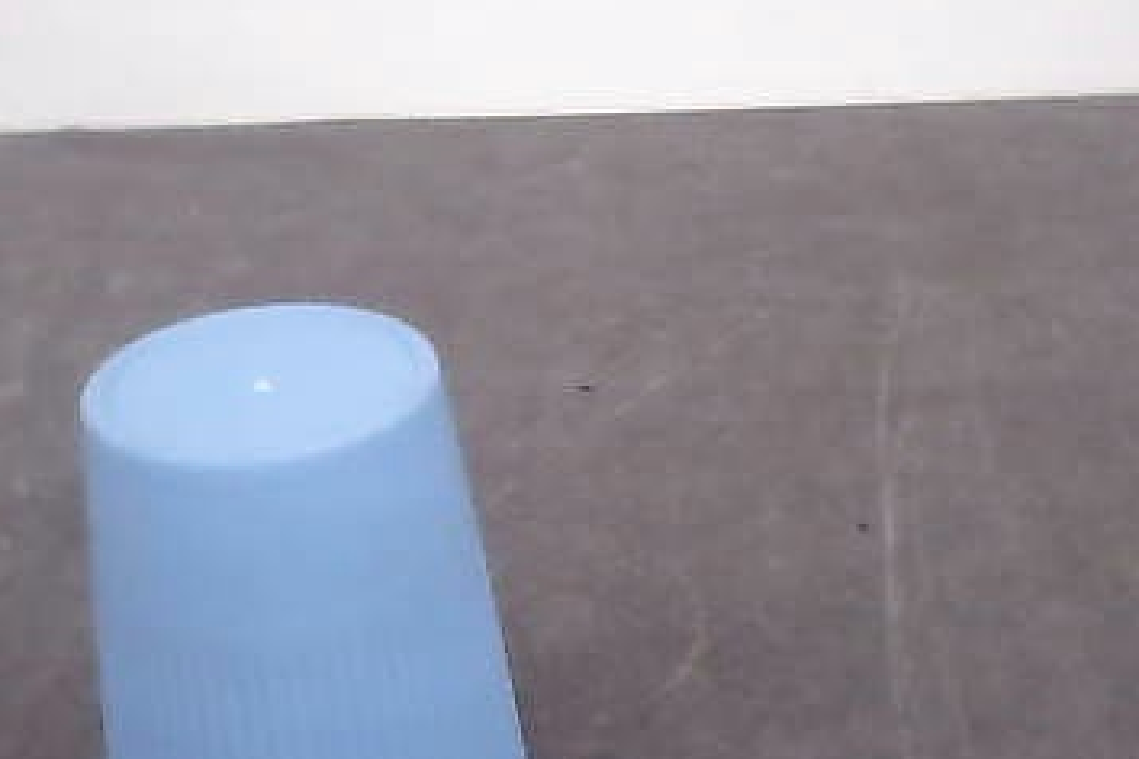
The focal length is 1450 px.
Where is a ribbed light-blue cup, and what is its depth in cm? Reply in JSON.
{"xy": [297, 631], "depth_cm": 22.4}
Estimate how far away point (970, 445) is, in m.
0.429
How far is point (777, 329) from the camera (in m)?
0.503
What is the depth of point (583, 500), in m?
0.408
